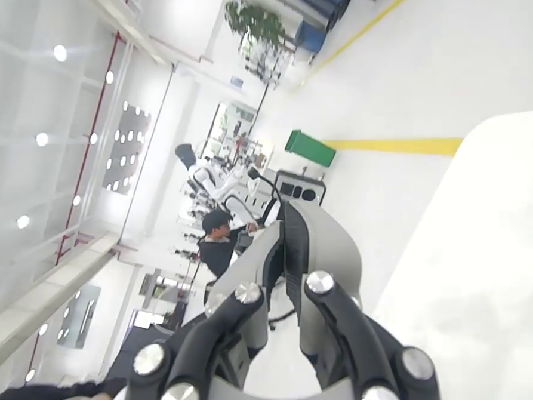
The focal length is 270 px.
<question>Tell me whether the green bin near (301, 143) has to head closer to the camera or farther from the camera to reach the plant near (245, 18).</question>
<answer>farther</answer>
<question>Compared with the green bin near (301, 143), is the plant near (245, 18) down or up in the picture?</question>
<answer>up</answer>
